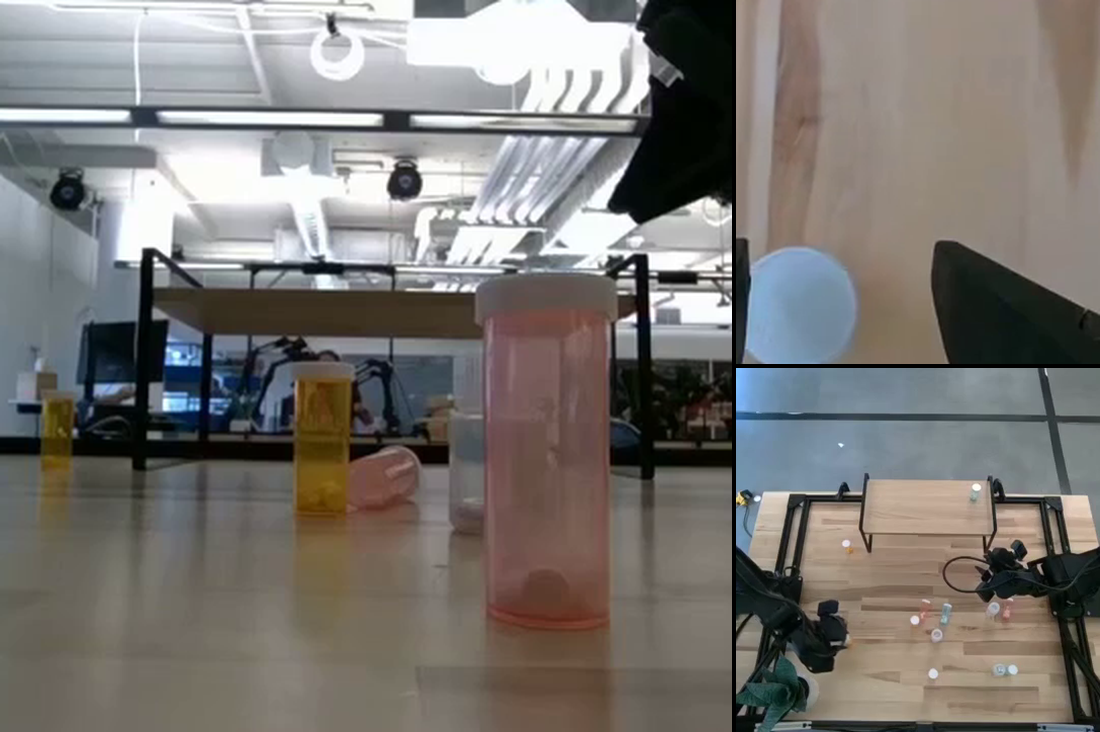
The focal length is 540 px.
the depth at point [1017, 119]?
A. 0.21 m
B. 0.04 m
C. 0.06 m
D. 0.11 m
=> A
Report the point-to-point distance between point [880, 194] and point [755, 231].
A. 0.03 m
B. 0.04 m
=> B
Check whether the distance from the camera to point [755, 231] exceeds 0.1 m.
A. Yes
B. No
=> A
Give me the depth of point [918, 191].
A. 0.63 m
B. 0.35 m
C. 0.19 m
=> C
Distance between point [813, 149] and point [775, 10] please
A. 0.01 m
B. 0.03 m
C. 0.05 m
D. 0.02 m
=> C
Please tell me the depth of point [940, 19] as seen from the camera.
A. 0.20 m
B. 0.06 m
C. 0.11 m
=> A
